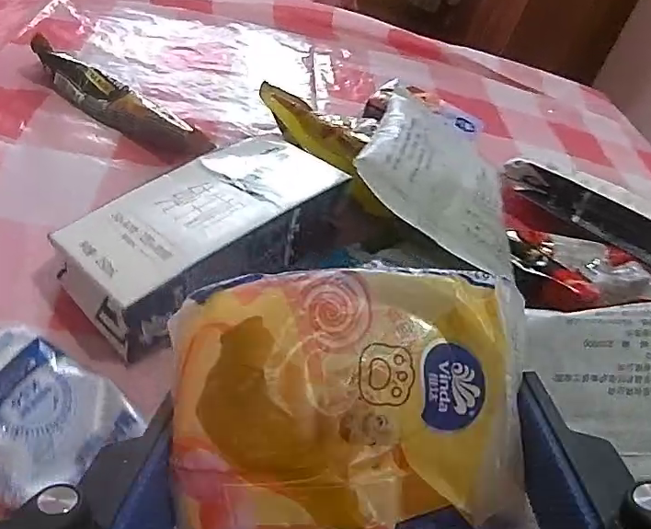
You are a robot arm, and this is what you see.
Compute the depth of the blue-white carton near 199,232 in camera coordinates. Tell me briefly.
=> In camera coordinates, the blue-white carton near 199,232 has a depth of 0.210 m.
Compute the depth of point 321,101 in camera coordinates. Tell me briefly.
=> In camera coordinates, point 321,101 has a depth of 0.380 m.
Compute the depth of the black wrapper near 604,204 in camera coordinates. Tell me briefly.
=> In camera coordinates, the black wrapper near 604,204 has a depth of 0.316 m.
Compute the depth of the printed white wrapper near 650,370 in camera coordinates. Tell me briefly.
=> In camera coordinates, the printed white wrapper near 650,370 has a depth of 0.139 m.
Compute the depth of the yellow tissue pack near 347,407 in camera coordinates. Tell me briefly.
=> In camera coordinates, the yellow tissue pack near 347,407 has a depth of 0.093 m.
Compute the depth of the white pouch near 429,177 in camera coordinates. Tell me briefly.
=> In camera coordinates, the white pouch near 429,177 has a depth of 0.265 m.
